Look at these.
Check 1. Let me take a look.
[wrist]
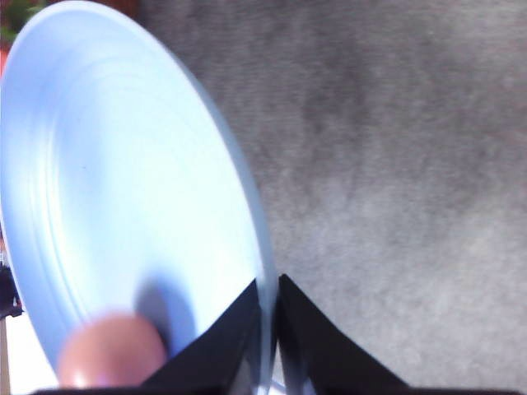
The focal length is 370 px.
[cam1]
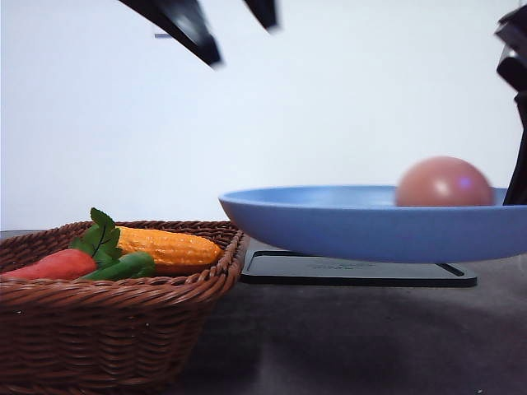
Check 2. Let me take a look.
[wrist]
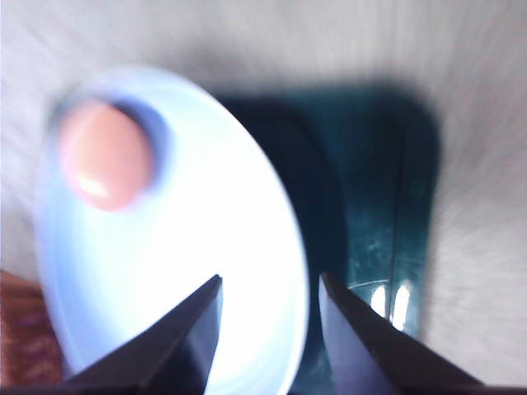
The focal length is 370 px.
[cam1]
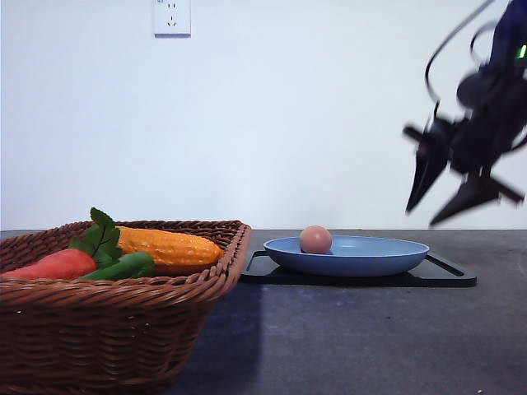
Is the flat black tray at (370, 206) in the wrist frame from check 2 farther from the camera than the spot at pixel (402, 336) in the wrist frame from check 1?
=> no
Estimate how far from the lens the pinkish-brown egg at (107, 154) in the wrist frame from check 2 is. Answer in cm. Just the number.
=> 19.6
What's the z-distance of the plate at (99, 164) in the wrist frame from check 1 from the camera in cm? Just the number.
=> 18.4
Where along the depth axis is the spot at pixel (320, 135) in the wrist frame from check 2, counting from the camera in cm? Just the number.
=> 16.6
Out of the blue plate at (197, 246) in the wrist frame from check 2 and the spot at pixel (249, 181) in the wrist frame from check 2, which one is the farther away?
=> blue plate at (197, 246) in the wrist frame from check 2
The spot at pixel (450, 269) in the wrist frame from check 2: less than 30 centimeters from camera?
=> yes
